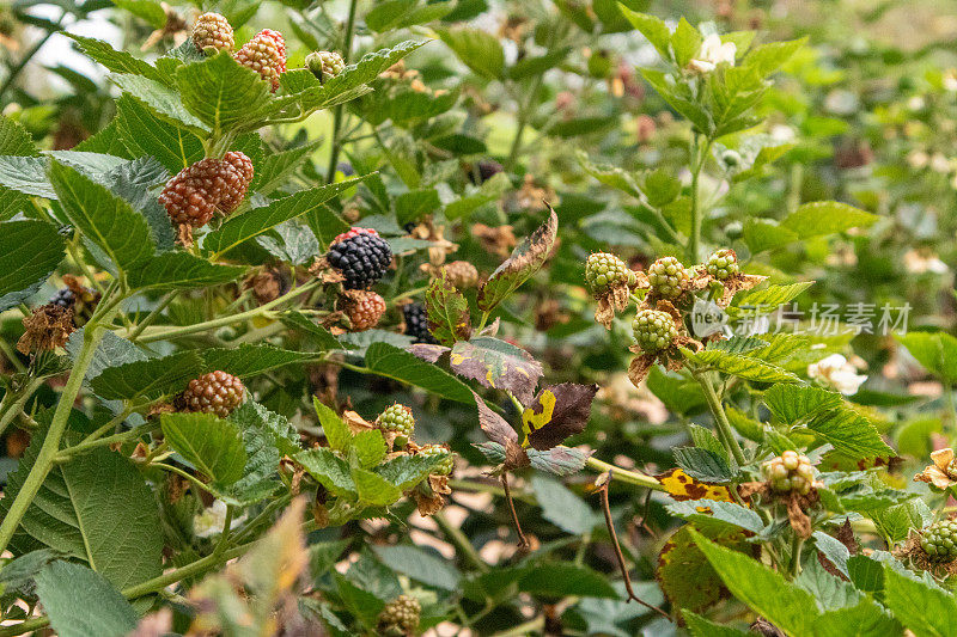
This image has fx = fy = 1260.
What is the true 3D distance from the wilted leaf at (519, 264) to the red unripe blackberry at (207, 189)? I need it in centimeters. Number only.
10.5
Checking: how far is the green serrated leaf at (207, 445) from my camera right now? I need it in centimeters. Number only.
37.7
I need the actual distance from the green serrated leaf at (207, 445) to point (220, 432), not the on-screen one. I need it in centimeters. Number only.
0.8
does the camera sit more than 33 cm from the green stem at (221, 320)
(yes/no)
yes
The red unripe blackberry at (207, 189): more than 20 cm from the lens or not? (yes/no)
yes
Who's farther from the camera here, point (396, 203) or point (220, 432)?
point (396, 203)
